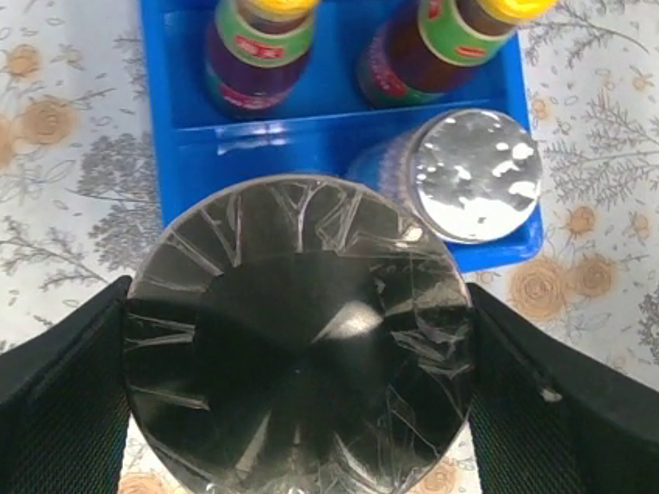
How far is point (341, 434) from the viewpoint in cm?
12.7

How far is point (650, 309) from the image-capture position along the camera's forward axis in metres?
0.470

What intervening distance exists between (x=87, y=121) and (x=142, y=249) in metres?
0.084

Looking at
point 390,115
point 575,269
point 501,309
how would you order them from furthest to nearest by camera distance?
point 575,269, point 390,115, point 501,309

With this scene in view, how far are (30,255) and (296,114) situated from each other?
0.182 meters

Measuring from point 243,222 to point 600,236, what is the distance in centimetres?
39.4

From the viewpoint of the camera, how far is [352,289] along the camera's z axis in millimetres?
125

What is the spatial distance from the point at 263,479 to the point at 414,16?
238mm

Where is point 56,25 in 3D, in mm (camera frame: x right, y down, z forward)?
(-166, -134, 393)

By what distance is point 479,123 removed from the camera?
0.916 ft

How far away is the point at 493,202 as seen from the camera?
28.2cm

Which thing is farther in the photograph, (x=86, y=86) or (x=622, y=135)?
(x=622, y=135)

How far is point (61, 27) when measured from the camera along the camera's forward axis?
394mm

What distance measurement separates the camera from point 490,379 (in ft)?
0.382

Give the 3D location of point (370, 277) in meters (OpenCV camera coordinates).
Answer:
(0.008, 0.006, 0.126)

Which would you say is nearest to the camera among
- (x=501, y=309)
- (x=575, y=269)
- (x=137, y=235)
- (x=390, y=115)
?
(x=501, y=309)

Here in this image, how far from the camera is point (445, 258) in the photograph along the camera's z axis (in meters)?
0.130

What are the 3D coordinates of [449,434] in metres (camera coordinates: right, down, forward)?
(0.023, 0.035, 0.128)

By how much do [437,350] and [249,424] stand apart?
0.124ft

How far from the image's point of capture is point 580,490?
78 millimetres

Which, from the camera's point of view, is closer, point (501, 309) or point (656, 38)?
point (501, 309)

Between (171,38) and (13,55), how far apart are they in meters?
0.096
